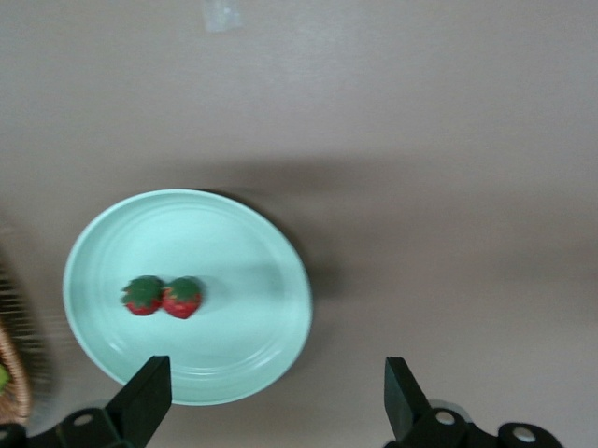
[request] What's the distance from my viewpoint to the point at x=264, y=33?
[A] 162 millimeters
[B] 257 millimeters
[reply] B
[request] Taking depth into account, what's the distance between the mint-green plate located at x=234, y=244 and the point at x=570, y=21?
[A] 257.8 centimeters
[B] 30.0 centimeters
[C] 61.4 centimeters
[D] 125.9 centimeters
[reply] B
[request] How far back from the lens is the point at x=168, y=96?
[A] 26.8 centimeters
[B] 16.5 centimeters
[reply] A
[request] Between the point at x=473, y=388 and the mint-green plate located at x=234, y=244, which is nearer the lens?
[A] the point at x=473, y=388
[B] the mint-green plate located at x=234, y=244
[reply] B
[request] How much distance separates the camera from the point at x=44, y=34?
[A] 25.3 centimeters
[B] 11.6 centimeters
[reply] A
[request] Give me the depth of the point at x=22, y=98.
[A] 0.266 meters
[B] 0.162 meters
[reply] A
